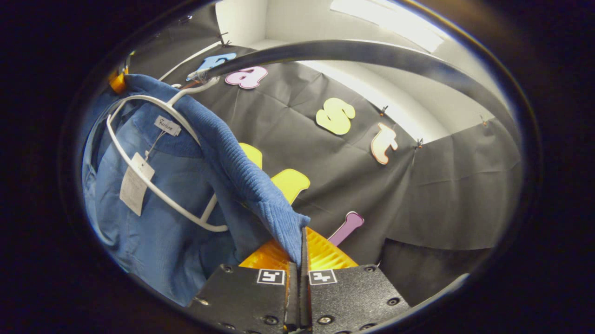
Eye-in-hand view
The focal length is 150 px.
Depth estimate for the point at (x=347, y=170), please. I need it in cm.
Approximately 66.4 centimeters
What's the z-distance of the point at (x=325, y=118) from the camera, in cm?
Approximately 68.9 centimeters
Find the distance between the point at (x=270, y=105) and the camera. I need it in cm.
Approximately 63.2 centimeters
